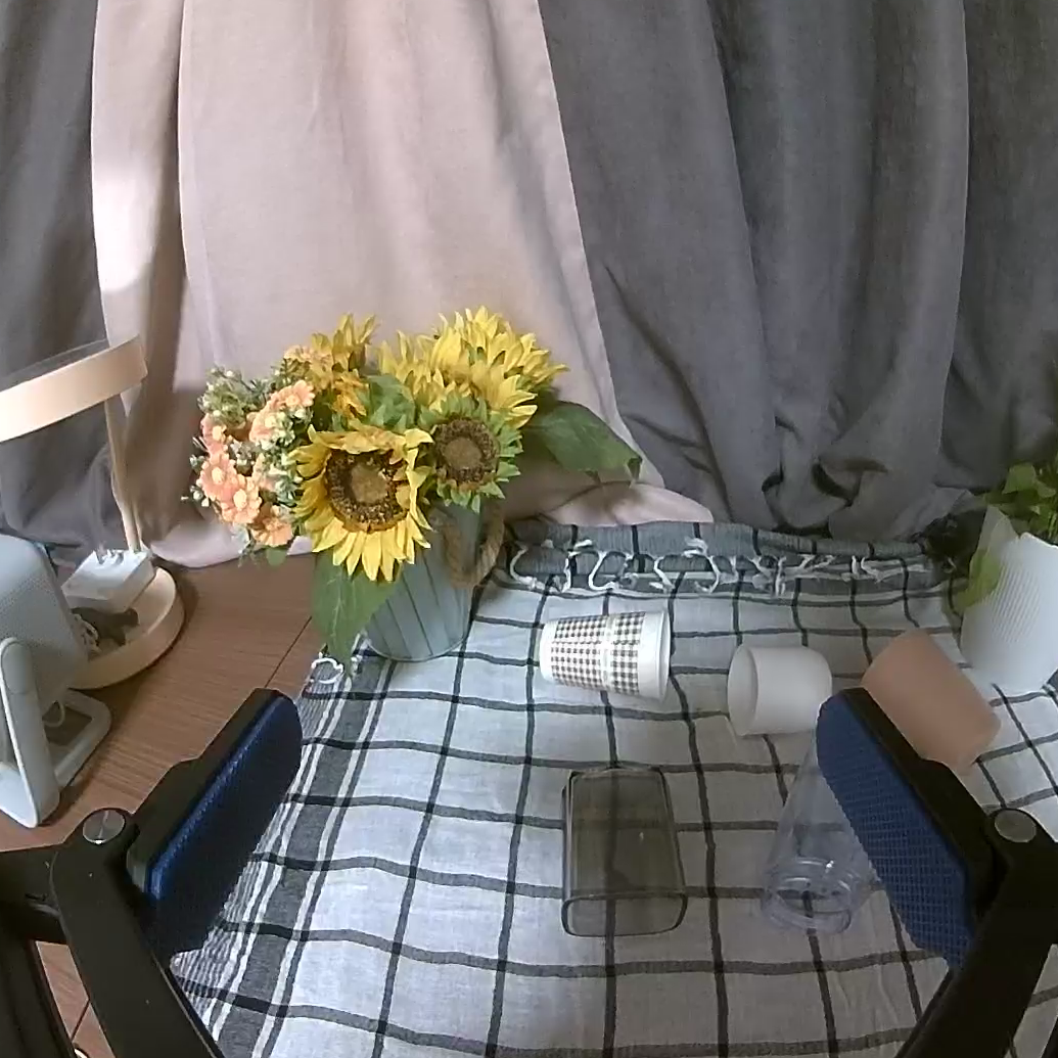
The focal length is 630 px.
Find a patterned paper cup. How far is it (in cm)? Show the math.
Position in the image: (613, 653)
Opposite edges: (601, 690), (607, 616)
Size in the image = √((607 - 601)² + (690 - 616)²) = 74 px
Actual size ≈ 6.0 cm
Distance = focal length × actual size / size in the image = 630 × 6.0 / 74 = 51.1 cm
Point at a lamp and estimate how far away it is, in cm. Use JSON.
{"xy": [62, 385], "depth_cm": 37.9}
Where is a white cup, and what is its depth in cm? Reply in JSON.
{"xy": [778, 690], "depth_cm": 43.2}
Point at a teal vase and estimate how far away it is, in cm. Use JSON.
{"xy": [420, 622], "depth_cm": 51.6}
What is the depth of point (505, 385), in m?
0.448
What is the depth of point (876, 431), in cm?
52.6
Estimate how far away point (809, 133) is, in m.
0.441
